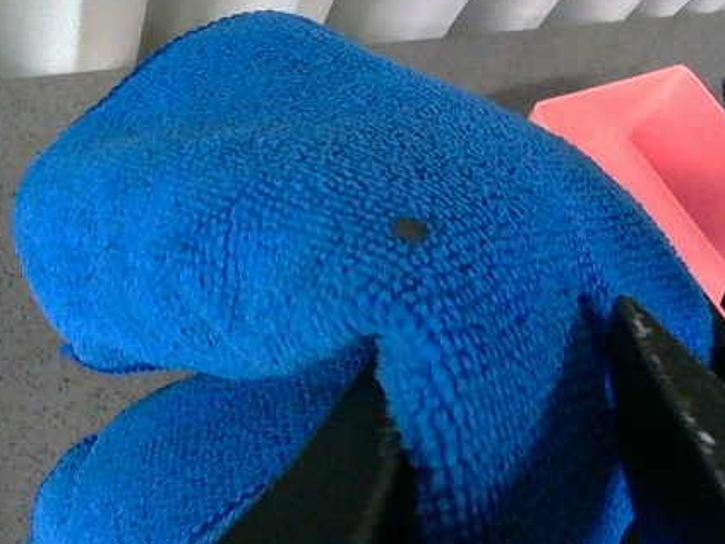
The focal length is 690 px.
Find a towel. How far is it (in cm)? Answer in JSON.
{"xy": [280, 203], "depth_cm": 8.5}
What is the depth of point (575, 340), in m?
0.088
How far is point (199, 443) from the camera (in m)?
0.107
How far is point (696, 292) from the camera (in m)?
0.122
